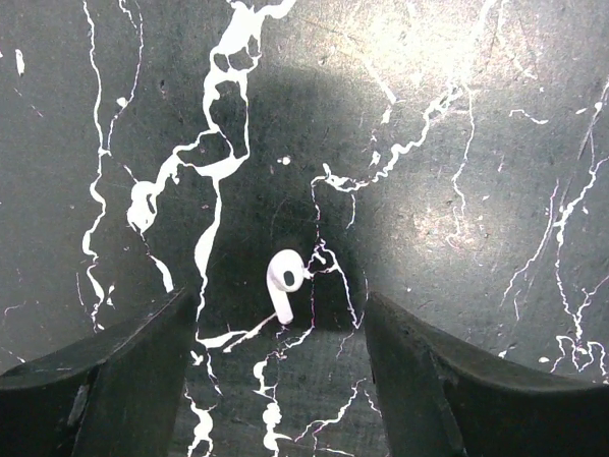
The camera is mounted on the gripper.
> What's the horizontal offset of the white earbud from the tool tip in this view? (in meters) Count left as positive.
-0.003
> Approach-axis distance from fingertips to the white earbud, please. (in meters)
0.006
